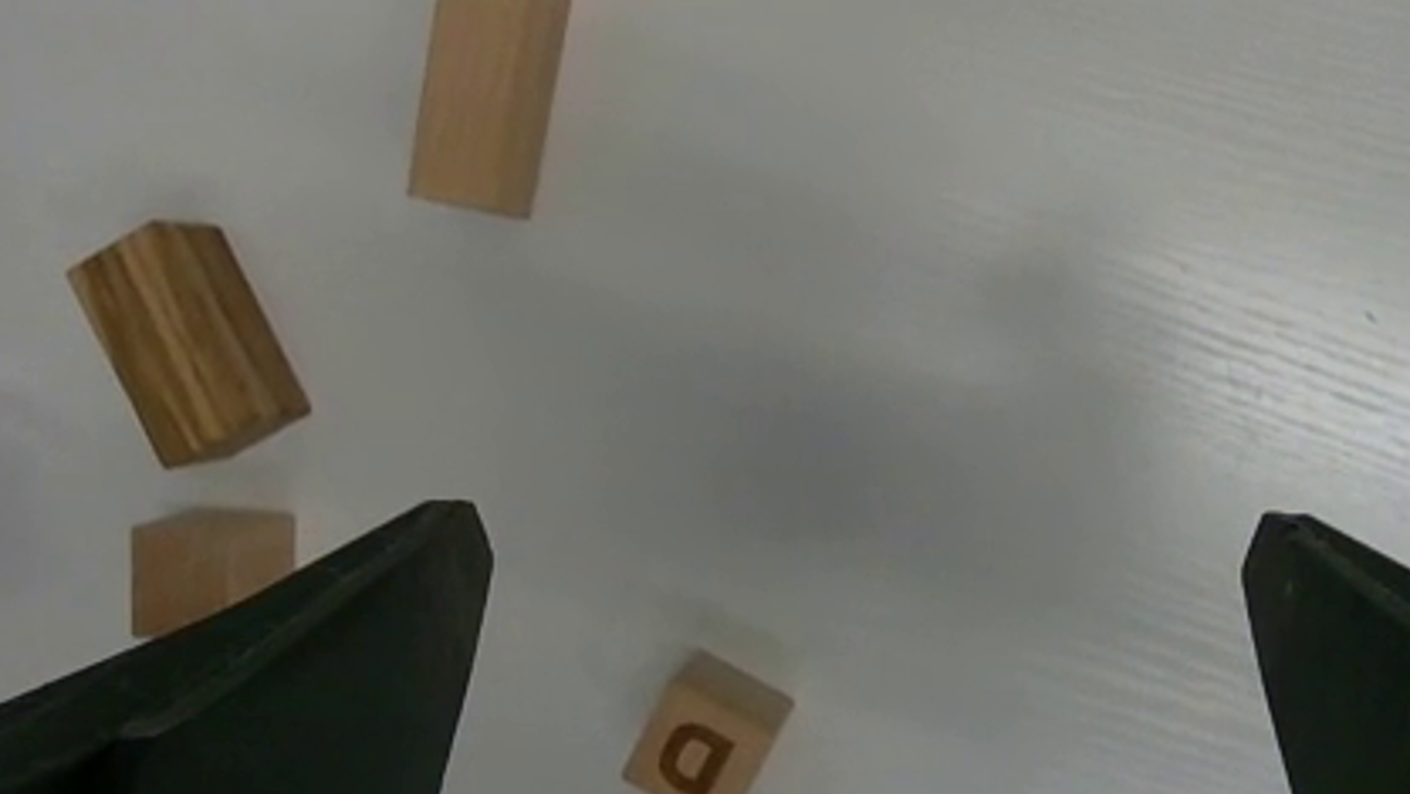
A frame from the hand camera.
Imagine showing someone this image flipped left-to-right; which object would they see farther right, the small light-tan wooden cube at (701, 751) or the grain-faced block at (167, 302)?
the grain-faced block
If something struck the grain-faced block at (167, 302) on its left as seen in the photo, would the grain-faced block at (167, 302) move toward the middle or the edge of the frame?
the middle
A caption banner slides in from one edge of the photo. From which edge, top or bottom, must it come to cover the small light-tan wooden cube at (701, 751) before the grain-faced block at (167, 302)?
bottom
